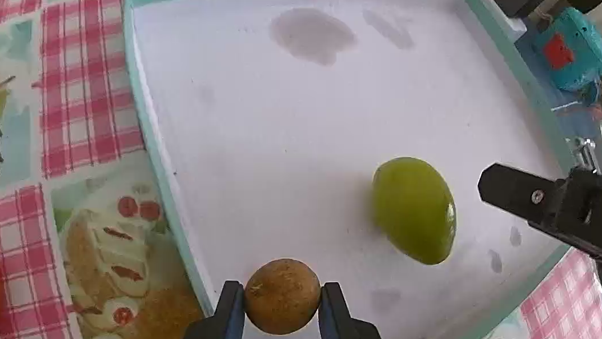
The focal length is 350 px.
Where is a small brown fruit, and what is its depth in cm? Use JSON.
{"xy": [282, 292], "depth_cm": 11.3}
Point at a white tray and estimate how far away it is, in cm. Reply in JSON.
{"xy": [272, 112], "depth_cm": 18.0}
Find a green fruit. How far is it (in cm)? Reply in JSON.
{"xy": [412, 200], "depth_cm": 14.7}
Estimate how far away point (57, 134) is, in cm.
15.2
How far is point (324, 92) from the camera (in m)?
0.19
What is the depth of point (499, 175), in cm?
13.1
